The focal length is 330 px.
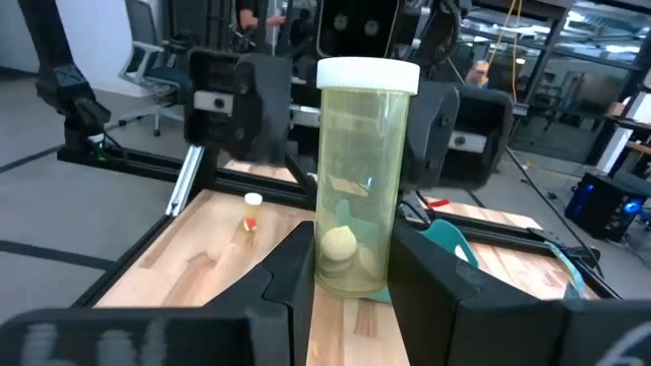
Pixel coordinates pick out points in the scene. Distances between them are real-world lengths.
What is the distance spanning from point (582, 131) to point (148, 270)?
586.6 cm

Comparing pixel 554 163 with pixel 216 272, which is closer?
pixel 216 272

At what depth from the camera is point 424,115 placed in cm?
16.3

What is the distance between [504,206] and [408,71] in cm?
346.4

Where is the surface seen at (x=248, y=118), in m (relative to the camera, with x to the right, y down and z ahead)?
(-0.039, -0.032, 0.173)

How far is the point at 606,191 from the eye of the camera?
9.307 ft

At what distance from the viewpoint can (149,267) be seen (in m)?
0.418

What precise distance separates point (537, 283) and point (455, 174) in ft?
1.601

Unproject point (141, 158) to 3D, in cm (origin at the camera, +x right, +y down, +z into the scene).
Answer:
(-36.5, -4.5, 66.8)

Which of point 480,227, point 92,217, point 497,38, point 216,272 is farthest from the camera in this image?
point 497,38

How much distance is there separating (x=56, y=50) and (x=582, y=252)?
1038mm

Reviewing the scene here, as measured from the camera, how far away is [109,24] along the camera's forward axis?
3.405 meters

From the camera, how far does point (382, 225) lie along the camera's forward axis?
8.9 cm

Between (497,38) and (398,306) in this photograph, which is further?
(497,38)

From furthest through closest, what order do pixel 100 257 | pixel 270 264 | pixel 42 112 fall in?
pixel 42 112 > pixel 100 257 > pixel 270 264

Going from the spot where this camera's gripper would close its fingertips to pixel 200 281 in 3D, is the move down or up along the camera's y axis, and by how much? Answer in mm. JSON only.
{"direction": "down", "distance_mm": 107}

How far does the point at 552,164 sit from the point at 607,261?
246.8 centimetres

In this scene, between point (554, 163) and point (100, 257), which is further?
point (554, 163)

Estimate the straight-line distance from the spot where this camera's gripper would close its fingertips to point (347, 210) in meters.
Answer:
0.025

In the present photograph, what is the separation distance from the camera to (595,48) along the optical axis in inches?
174.45

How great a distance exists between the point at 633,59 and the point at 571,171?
1.701m

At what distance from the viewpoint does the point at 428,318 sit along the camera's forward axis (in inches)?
2.78

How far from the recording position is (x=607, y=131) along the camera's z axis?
466.1 centimetres

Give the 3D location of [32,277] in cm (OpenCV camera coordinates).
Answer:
(-122.6, 40.7, 139.1)

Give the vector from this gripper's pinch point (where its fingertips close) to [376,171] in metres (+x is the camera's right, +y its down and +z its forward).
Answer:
(0.003, -0.021, -0.026)

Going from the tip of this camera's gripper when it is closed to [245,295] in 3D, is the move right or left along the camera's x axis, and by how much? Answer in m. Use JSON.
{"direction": "left", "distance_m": 0.025}

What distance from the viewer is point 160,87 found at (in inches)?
116.93
